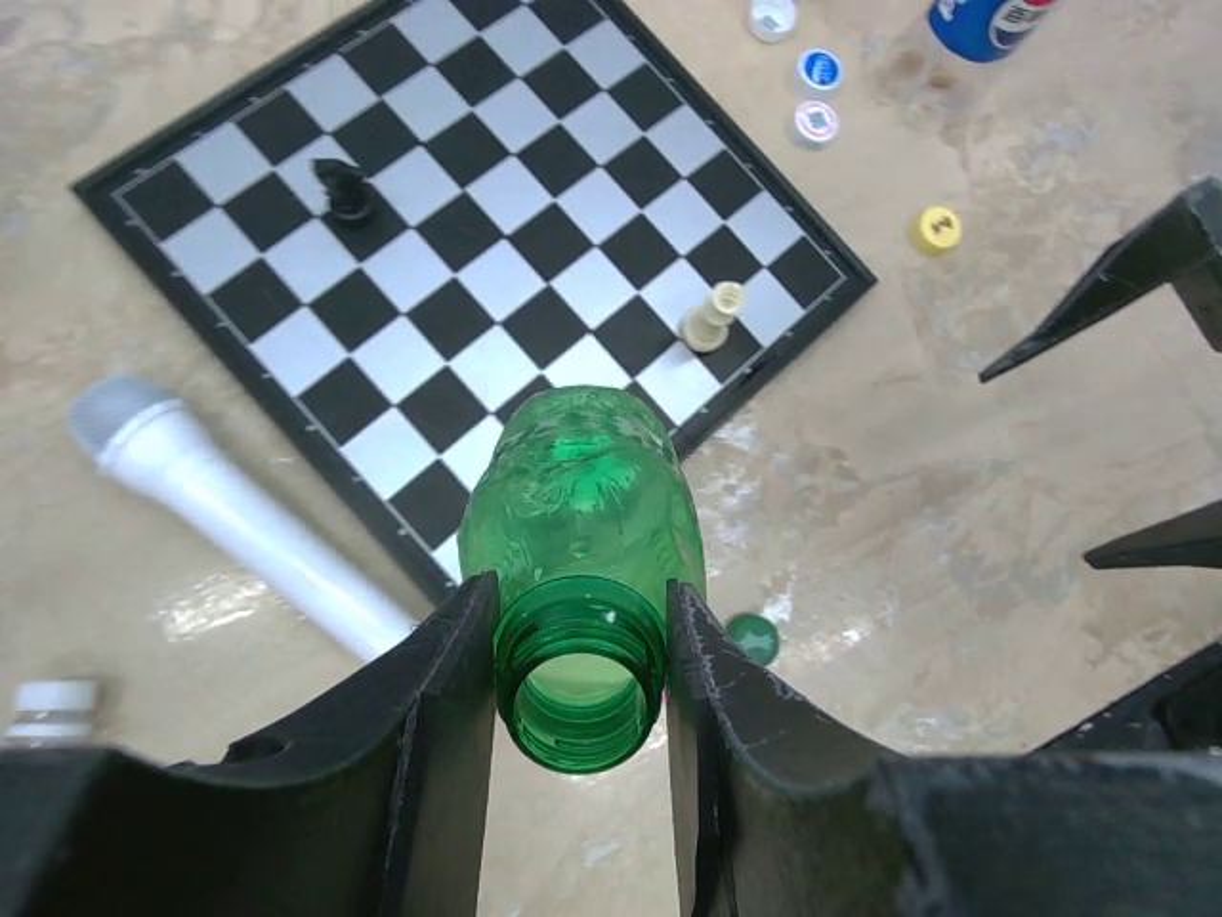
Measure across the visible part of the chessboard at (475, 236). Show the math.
Physical size ≈ 31.3 cm
Edge pixels: (271, 415), (675, 62)
Size in pixels = √((675 - 271)² + (415 - 62)²) = 536 px
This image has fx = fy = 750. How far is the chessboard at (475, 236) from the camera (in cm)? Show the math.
Depth = focal length · physical size / size in pixels = 750 · 31.3 / 536 = 43.8 cm
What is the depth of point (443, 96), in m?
0.42
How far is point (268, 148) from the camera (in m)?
0.40
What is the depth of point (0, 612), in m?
0.36
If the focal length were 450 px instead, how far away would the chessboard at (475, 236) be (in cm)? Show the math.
Depth = focal length · physical size / size in pixels = 450 · 31.3 / 536 = 26.3 cm
